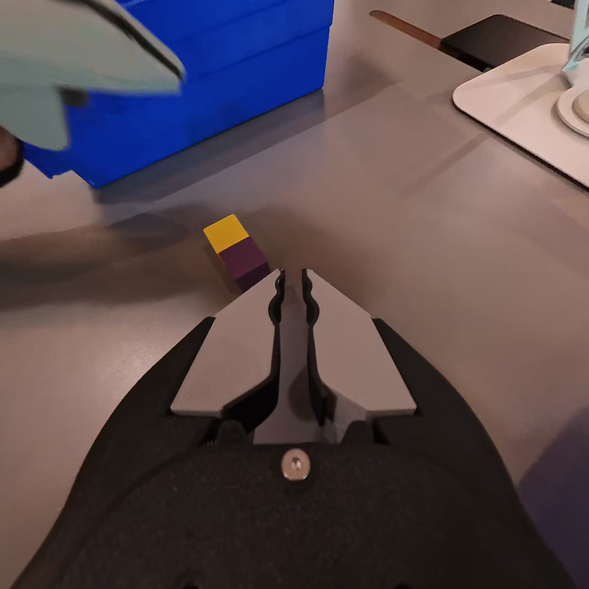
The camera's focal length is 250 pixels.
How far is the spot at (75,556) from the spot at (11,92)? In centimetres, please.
14.3 cm

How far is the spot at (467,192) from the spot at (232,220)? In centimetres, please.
19.1 cm

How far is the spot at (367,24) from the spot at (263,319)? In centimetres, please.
45.4 cm

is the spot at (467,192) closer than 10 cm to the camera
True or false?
false

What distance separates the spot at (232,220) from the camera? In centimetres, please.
17.9 cm

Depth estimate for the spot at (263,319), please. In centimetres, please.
9.4 cm

